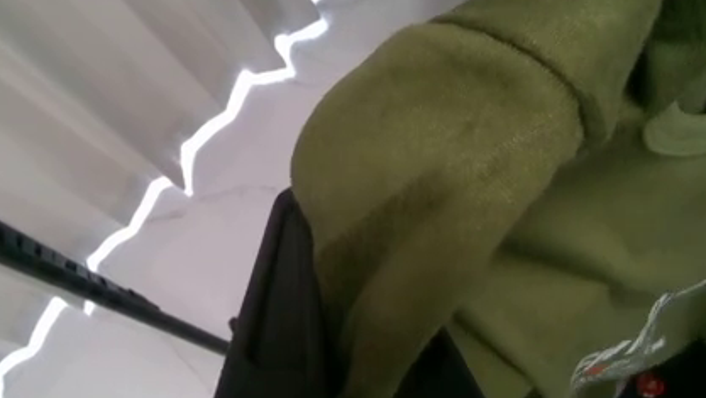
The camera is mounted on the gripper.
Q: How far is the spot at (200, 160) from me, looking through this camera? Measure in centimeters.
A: Somewhere near 146.1 centimeters.
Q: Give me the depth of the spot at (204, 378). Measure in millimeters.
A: I'd say 1163 millimeters.
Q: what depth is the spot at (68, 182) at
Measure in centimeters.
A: Approximately 124.0 centimeters.
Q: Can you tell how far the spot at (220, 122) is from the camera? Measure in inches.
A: It's about 58.7 inches away.
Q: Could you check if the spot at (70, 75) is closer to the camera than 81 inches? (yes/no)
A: Yes
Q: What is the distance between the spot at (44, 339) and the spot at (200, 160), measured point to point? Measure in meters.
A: They're about 0.632 meters apart.
